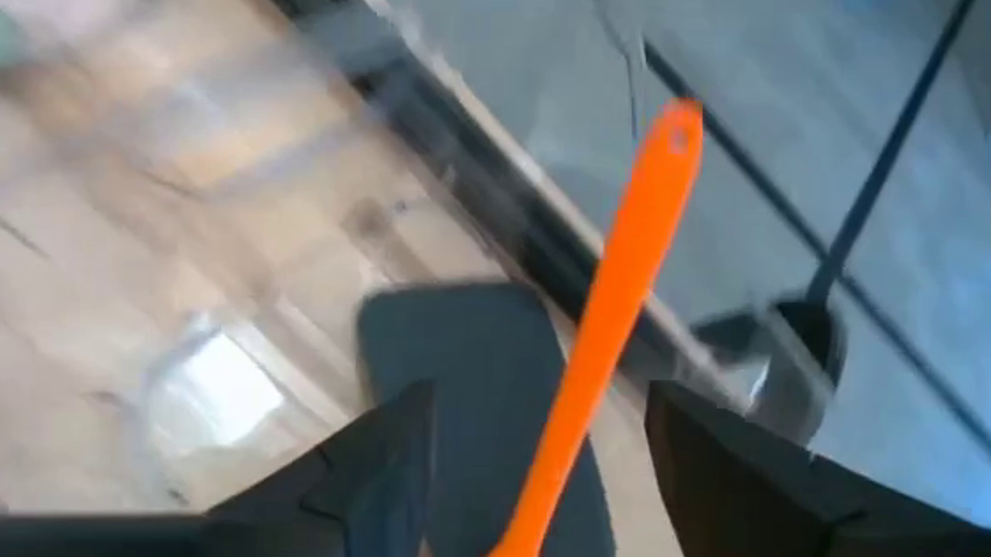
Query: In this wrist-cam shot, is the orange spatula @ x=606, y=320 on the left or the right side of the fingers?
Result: Right, as far as I can tell.
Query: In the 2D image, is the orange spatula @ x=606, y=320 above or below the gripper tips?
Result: In the 2D image, the orange spatula @ x=606, y=320 is above the gripper tips.
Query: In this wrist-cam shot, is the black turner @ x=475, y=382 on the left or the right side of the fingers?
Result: Left, as far as I can tell.
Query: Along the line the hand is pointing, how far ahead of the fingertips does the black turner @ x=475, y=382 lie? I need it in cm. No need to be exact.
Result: 10 cm.
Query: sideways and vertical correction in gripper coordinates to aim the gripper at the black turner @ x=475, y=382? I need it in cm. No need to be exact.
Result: You'd move 2 cm left and 5 cm down.
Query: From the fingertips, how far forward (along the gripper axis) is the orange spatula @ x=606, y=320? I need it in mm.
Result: That'd be 60 mm.
